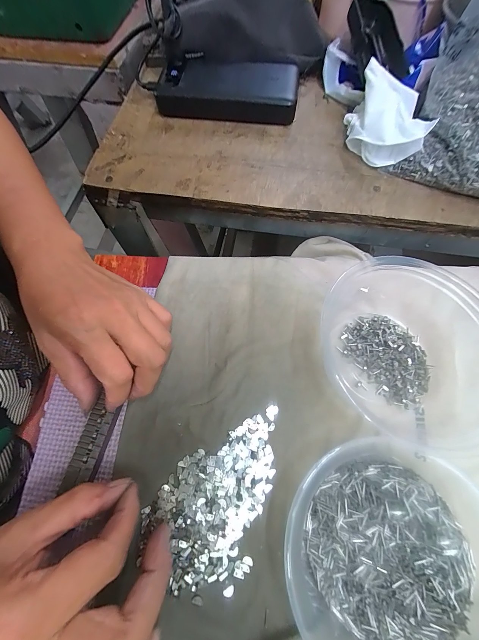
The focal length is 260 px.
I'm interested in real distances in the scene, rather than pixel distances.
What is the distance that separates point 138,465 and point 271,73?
16.23 inches

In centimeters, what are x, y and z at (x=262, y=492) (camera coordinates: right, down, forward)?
(1.6, 12.1, 18.4)

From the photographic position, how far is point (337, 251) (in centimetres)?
28.0

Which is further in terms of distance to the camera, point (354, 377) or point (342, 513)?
point (354, 377)

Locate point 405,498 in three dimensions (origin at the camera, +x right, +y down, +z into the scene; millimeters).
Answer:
(105, 113, 165)

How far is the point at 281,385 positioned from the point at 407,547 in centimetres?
12.0

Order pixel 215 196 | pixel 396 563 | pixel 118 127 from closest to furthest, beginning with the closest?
pixel 396 563, pixel 215 196, pixel 118 127

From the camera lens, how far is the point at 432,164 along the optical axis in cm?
24.0

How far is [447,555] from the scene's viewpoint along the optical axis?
153 millimetres

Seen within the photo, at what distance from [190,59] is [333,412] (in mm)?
403

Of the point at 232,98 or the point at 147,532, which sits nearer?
the point at 147,532

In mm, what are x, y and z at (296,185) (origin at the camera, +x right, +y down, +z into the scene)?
(57, -135, 261)

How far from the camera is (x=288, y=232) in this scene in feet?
1.014

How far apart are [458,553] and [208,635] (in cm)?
15.4

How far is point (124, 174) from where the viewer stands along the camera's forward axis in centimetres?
27.3

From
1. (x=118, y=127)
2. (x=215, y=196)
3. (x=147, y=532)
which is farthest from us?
(x=118, y=127)

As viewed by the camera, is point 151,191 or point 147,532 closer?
point 147,532

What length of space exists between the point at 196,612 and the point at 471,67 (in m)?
0.459

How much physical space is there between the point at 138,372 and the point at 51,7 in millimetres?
599

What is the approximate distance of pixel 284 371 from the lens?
0.218 m

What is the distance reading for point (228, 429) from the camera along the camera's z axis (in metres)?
0.201

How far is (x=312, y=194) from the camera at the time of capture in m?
0.256

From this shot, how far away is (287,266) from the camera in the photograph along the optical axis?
264mm
